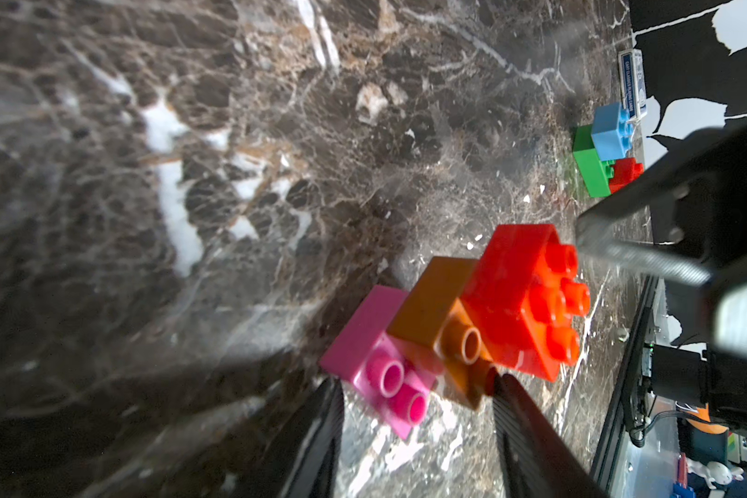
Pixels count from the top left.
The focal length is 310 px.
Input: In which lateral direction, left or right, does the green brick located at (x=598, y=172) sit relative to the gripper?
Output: To center on the green brick located at (x=598, y=172), the arm must translate right.
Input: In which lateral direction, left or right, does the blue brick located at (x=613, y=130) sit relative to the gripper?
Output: To center on the blue brick located at (x=613, y=130), the arm must translate right.
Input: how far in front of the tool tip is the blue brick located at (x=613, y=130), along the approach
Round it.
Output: Looking down the gripper's axis, the fingertips are behind the blue brick located at (x=613, y=130) by 19 centimetres.
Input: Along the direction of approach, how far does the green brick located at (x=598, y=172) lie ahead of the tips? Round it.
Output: The remaining forward travel before the fingers are even with the green brick located at (x=598, y=172) is 22 centimetres.
